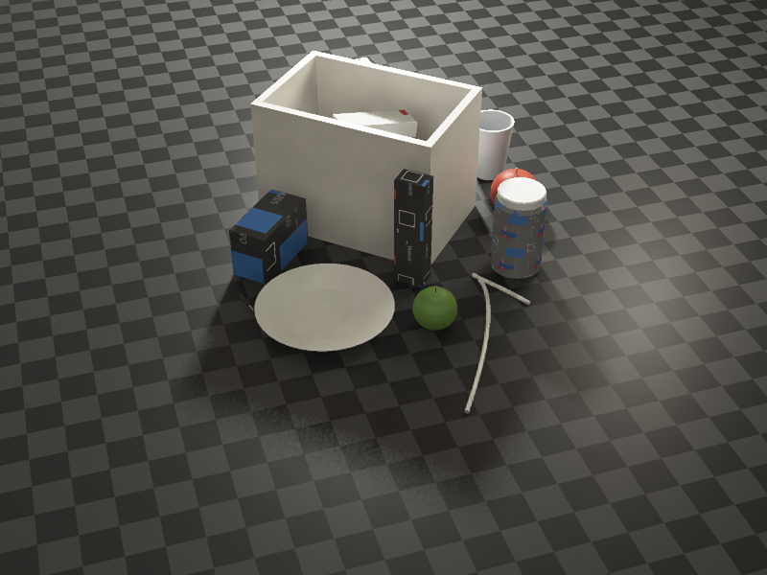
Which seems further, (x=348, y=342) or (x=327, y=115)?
(x=327, y=115)

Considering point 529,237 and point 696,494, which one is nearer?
point 696,494

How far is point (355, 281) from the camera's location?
172.4 centimetres

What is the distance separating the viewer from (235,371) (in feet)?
5.191

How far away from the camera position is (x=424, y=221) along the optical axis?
1659 mm

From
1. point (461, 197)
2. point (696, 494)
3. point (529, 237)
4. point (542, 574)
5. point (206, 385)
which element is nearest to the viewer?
point (542, 574)

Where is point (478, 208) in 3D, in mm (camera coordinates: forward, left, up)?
(1902, -160, 132)

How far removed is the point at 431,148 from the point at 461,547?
589mm

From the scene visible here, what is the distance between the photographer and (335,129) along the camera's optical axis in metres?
1.692

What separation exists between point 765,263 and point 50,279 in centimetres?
111.1

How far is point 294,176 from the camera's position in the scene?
5.838ft

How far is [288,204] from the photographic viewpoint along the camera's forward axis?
5.774 ft

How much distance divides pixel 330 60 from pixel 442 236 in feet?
1.140

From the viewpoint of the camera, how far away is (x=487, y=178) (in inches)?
77.53

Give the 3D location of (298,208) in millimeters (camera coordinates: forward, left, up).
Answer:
(1761, 131, 122)

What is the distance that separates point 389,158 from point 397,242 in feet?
0.415

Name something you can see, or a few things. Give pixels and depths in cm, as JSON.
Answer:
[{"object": "box", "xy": [268, 236], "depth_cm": 169.4}, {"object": "plate", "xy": [324, 307], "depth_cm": 168.8}]

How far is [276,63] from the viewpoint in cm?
232.1
